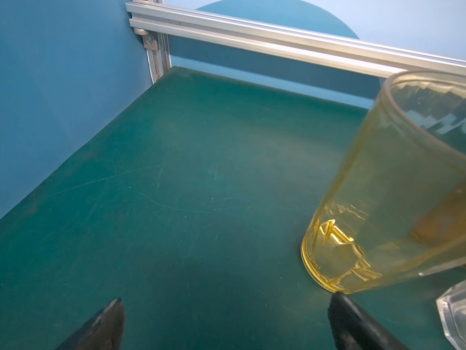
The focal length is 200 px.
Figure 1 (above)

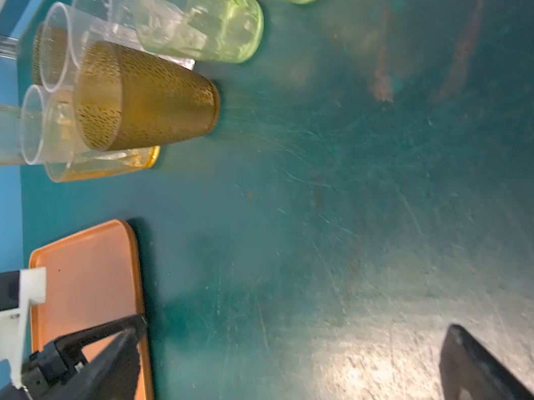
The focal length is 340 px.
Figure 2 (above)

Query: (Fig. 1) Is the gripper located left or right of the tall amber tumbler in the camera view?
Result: Left.
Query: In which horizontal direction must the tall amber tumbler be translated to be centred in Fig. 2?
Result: Right.
